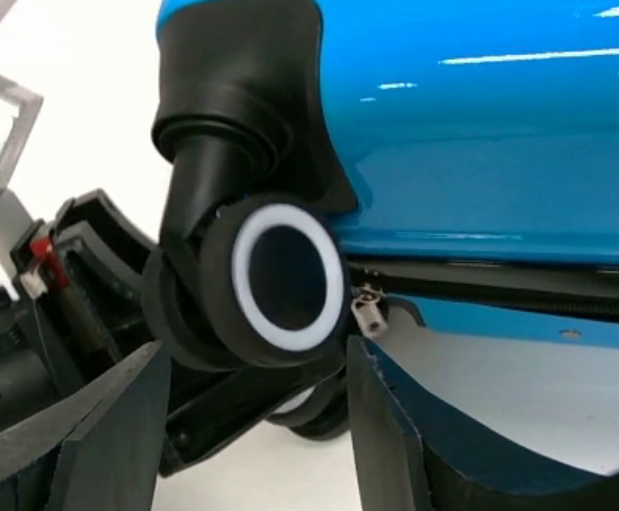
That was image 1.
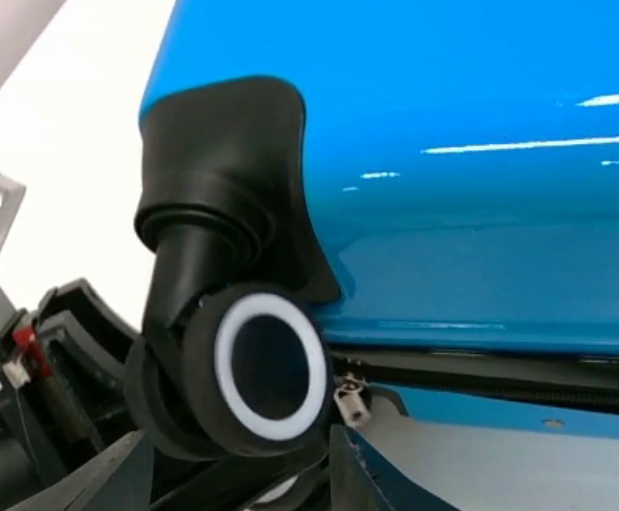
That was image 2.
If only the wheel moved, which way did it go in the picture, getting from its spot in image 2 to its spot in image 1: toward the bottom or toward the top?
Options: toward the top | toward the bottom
toward the top
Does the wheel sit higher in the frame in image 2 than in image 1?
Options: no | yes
no
